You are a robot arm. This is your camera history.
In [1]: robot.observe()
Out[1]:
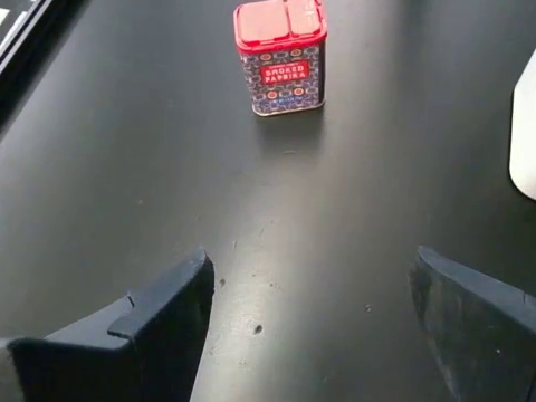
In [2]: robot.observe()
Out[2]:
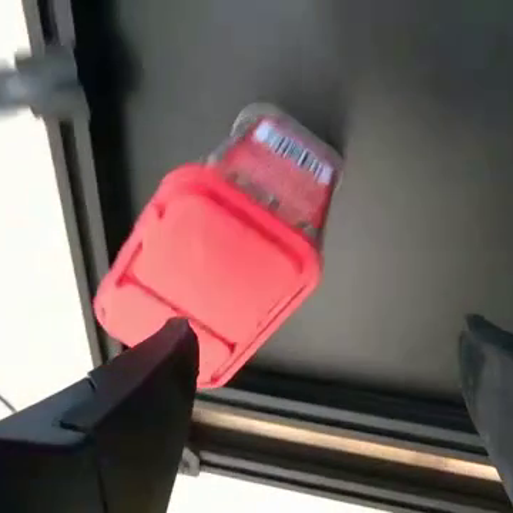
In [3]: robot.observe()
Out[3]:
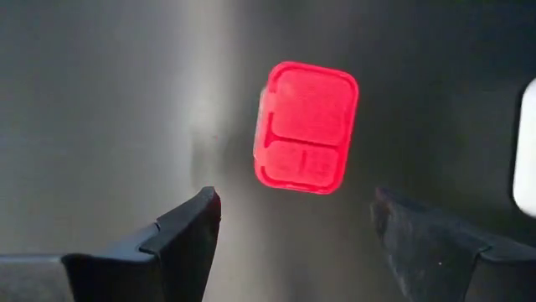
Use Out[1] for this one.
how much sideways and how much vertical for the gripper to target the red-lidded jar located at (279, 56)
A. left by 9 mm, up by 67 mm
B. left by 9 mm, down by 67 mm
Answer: A
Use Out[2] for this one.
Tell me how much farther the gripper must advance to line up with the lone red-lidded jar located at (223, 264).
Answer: 14 mm
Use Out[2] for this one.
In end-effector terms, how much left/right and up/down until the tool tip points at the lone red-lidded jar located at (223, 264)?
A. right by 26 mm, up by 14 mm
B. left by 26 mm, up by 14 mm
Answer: B
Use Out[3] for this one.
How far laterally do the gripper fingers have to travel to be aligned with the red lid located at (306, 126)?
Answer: right by 8 mm
